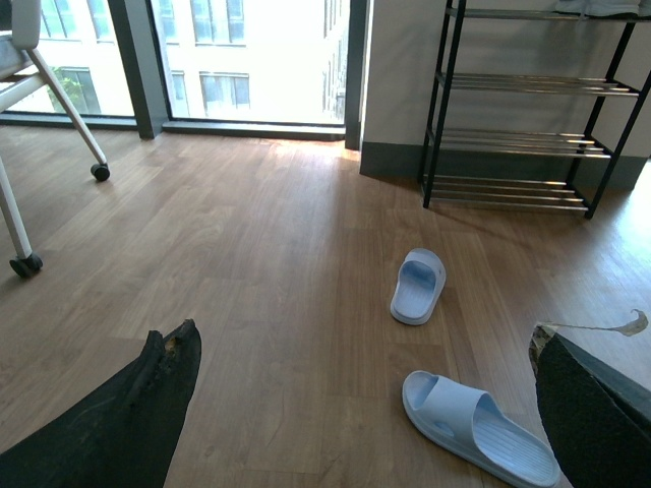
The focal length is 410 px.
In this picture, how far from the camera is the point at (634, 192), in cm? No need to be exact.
135 cm.
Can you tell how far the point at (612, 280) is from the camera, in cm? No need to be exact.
94 cm.
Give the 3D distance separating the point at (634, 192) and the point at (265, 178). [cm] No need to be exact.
126 cm.
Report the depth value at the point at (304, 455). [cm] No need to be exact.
59 cm.
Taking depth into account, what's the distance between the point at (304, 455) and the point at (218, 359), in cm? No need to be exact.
24 cm.
